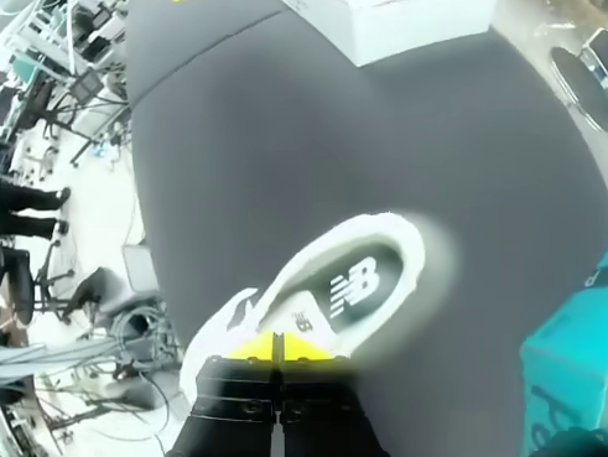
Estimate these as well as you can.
Which of the point at (239,71) and the point at (295,172) is at the greater distance from the camera?
=> The point at (239,71)
Looking from the camera, how much further away is the point at (108,145) than the point at (502,188), in cm? A rough figure will do.
=> 113 cm
So which is further, the point at (97,252) or the point at (211,235)?
=> The point at (97,252)
how far is it the point at (211,235) to the point at (502,188)
I need it in cm. A rough figure will do.
=> 36 cm
